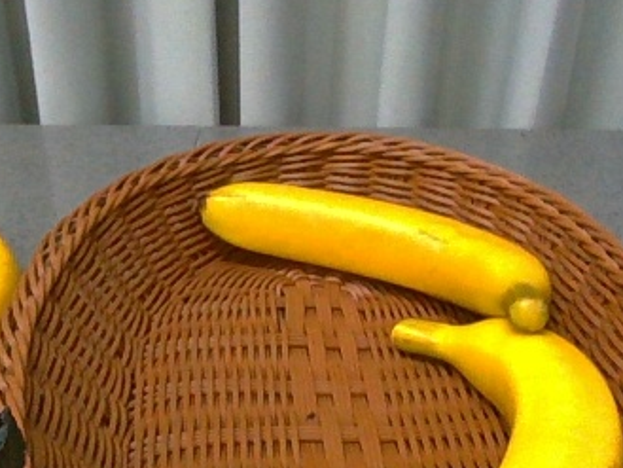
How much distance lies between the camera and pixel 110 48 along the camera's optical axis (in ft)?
2.042

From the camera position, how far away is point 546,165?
1.923ft

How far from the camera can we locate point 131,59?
2.068 ft

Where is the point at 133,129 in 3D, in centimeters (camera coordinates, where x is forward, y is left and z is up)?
(61.7, 14.8, 8.6)

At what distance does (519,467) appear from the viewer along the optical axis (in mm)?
246

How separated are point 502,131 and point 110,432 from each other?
0.464m

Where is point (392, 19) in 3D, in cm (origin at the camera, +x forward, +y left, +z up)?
(61.7, -6.4, 17.1)

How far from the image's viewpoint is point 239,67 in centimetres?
62.7

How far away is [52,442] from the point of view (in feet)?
0.803

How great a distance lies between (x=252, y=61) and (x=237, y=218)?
0.268 metres

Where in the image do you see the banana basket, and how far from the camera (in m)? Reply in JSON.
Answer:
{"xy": [112, 419], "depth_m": 0.288}

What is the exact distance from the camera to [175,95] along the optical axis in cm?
63.1

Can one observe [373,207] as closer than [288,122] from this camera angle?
Yes

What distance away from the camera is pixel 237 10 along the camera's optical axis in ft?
2.005

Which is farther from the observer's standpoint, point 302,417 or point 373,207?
point 373,207

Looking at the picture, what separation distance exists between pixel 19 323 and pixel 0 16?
42.1 centimetres

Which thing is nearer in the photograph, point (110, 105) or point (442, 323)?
point (442, 323)

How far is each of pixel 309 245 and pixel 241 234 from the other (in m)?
0.036
